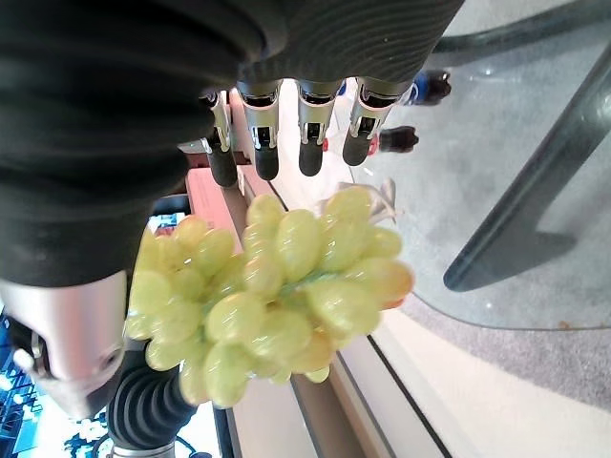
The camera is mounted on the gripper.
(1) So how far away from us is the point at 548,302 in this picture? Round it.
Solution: about 51 cm
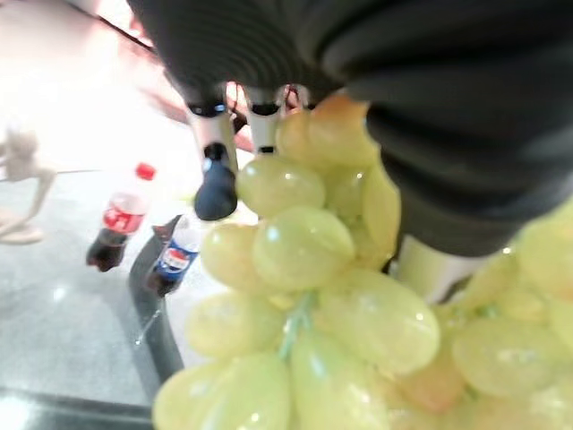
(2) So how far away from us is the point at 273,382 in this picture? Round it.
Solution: about 8 cm
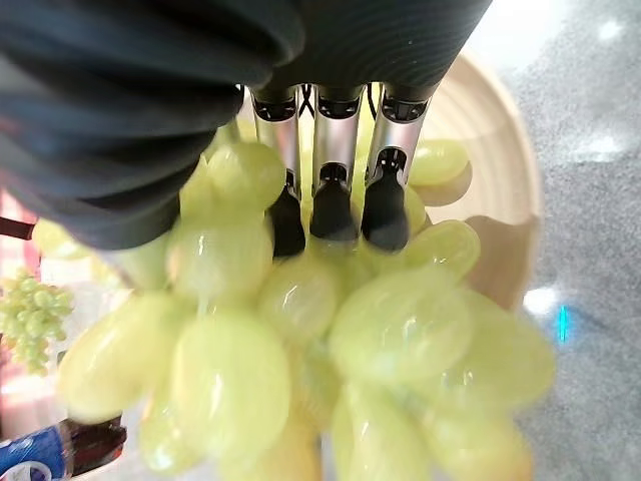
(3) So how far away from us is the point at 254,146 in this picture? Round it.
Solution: about 9 cm
